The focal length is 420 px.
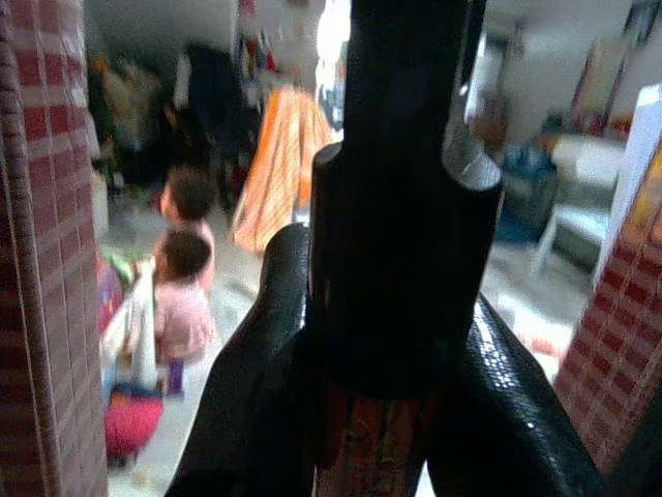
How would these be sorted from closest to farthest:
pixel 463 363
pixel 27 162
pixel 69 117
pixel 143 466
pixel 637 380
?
1. pixel 463 363
2. pixel 27 162
3. pixel 69 117
4. pixel 637 380
5. pixel 143 466

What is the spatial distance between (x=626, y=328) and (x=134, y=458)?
1.08 metres

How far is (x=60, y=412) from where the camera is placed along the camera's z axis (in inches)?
20.86

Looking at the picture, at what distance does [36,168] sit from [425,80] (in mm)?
494

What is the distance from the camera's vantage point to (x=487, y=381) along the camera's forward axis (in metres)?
0.06

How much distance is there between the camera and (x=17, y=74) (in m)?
0.39

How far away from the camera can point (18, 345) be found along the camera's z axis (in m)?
0.46

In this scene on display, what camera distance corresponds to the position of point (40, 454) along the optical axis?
1.672 feet

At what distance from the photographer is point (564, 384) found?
0.84 metres

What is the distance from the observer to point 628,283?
2.391ft

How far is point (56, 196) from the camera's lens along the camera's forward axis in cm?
48.2

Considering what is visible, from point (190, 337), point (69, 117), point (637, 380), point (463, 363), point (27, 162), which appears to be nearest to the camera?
point (463, 363)

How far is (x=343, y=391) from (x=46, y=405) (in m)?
0.58

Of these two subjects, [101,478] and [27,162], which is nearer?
[27,162]

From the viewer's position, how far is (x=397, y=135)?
0.06 metres

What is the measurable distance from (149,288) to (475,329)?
1.16m

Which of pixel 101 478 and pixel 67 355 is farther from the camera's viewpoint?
pixel 101 478

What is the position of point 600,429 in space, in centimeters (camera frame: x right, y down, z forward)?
(47.7, 32.5, 75.2)

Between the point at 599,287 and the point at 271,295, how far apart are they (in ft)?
2.90

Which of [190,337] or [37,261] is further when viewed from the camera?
[190,337]

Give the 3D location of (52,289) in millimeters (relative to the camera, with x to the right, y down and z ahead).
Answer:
(-325, 49, 488)

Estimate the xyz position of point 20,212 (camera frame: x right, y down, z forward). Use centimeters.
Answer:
(-30.6, -3.3, 41.3)

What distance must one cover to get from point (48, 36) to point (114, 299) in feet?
1.88
